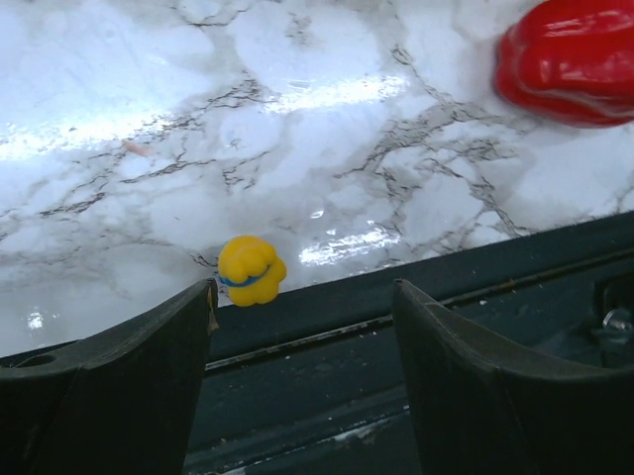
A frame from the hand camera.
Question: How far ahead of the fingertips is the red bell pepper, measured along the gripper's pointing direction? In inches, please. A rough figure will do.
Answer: 5 inches in the pointing direction.

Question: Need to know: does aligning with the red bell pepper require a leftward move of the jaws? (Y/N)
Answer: N.

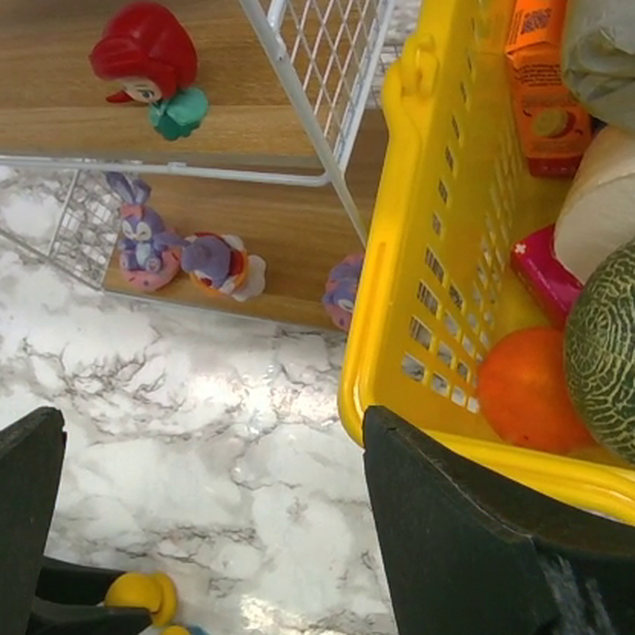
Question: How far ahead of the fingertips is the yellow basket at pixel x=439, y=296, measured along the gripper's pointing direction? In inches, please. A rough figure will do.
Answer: 4 inches in the pointing direction.

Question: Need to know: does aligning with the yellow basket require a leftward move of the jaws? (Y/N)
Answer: N.

